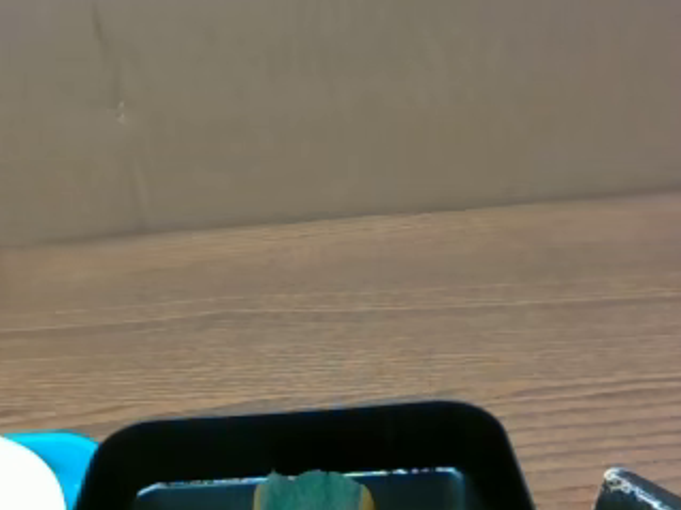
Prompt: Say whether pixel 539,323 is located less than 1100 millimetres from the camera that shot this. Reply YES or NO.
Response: YES

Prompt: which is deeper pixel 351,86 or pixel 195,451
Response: That would be pixel 351,86.

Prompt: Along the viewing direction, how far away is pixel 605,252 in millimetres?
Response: 548 millimetres or so.

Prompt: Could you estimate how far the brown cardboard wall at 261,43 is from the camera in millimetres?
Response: Close to 566 millimetres.

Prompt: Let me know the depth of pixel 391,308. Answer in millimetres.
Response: It's roughly 493 millimetres from the lens.

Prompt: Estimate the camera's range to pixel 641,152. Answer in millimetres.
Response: It's roughly 629 millimetres from the lens.

